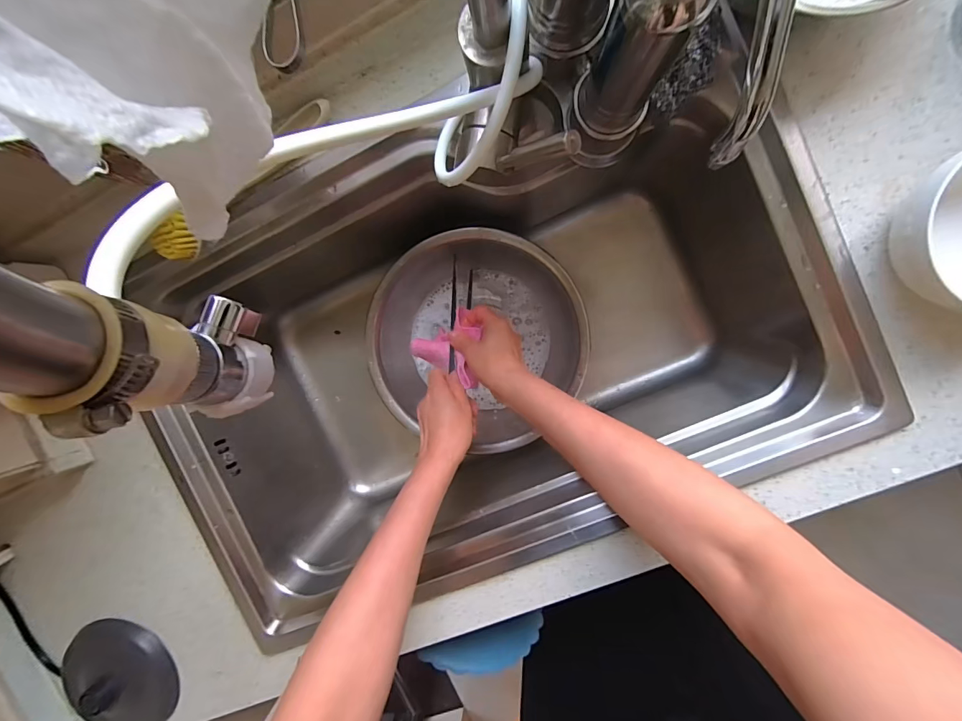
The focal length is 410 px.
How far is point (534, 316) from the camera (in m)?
0.50
